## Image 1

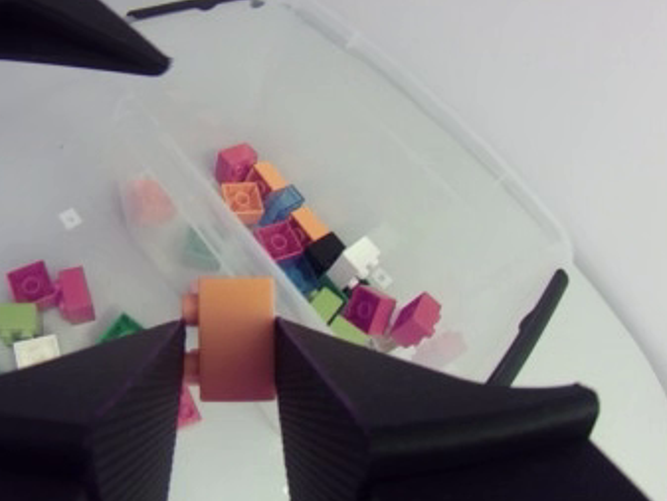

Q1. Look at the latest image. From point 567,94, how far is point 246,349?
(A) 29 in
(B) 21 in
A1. B

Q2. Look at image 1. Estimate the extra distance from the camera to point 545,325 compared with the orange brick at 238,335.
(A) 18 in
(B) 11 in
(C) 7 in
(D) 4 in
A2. D

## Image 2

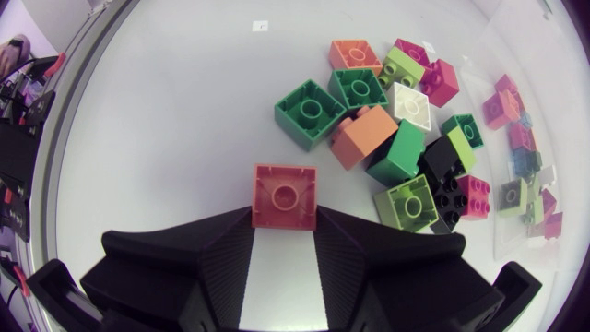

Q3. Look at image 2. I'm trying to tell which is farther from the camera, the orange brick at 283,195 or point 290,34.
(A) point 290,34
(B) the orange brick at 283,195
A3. A

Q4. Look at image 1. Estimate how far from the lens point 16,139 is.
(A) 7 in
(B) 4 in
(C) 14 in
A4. C

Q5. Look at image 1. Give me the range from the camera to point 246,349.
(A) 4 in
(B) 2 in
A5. A

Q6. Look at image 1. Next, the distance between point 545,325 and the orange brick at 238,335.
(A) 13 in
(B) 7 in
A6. B

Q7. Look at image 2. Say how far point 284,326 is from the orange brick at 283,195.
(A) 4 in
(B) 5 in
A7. A

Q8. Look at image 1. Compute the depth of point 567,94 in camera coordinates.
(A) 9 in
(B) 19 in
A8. B

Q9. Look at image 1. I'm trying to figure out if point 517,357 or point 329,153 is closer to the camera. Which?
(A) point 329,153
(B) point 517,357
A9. B

